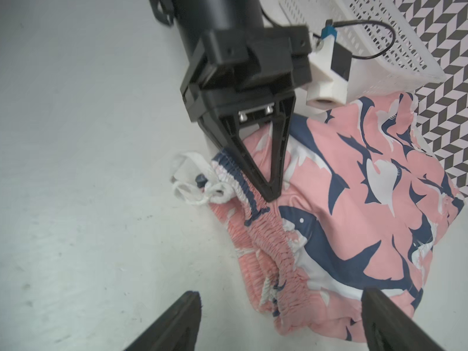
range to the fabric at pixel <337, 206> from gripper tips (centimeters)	10.8
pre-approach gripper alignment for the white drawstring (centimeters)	left by 3.9 and up by 0.6
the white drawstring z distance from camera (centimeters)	16.1
